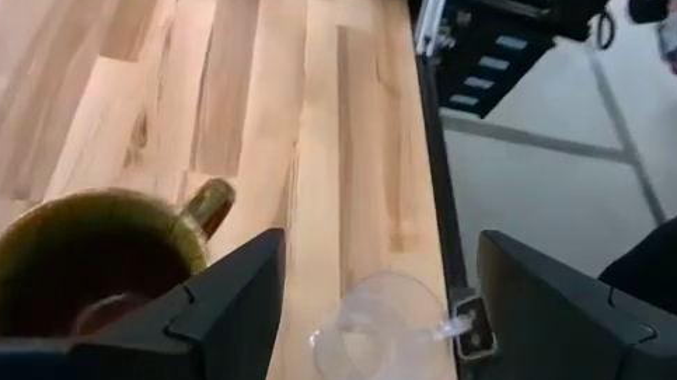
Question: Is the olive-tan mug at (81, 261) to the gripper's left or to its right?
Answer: left

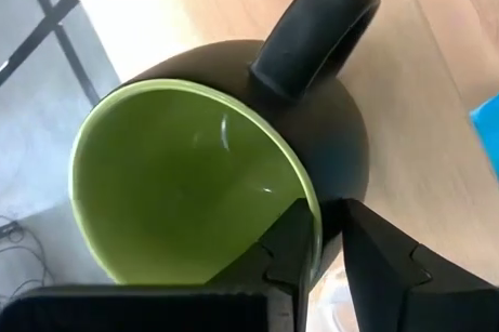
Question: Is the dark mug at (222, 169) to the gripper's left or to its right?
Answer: left

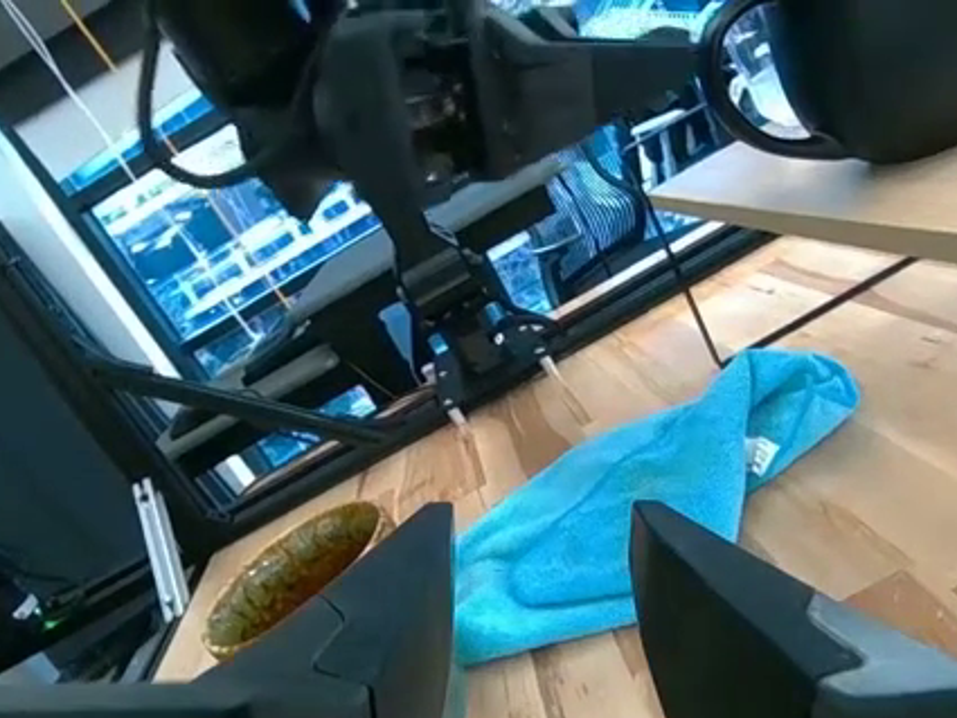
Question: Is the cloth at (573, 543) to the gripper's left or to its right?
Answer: right

